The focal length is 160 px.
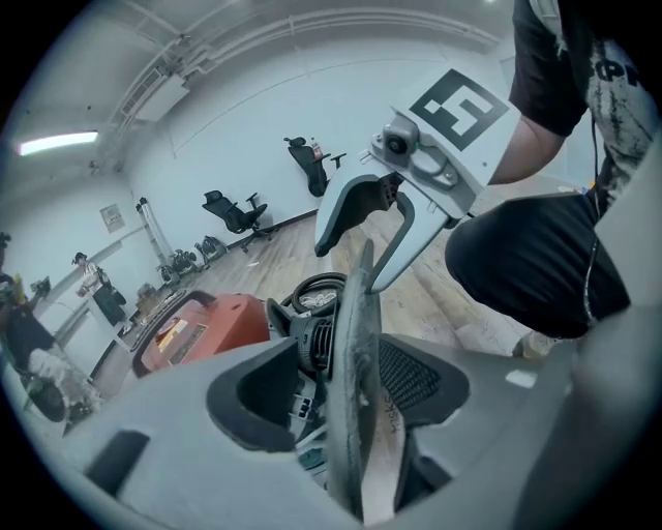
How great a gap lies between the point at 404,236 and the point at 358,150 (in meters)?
2.69

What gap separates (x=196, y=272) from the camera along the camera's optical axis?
94.41 inches

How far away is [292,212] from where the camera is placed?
2.59 metres

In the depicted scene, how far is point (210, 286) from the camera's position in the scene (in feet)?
5.07

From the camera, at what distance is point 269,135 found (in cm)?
192.2

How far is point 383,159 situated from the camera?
0.12 metres

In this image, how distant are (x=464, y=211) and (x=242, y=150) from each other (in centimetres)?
304.2

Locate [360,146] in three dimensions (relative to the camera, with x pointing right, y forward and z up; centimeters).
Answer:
(38.9, 211.0, 181.6)

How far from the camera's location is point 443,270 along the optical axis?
663 millimetres

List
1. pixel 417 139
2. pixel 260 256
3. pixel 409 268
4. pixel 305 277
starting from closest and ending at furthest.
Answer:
pixel 417 139 < pixel 409 268 < pixel 305 277 < pixel 260 256

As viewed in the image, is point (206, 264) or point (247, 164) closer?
point (247, 164)

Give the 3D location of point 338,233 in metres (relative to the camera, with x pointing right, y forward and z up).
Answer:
(0.003, 0.154, 0.029)

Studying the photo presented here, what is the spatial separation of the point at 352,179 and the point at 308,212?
2629mm

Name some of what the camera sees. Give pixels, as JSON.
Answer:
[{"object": "dust bag", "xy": [356, 332]}, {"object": "black ribbed inlet", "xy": [307, 341]}]

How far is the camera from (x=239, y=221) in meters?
2.10

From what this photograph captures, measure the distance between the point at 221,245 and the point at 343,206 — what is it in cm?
344.5

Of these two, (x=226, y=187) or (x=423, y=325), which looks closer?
(x=423, y=325)

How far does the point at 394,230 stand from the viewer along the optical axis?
124.3 cm
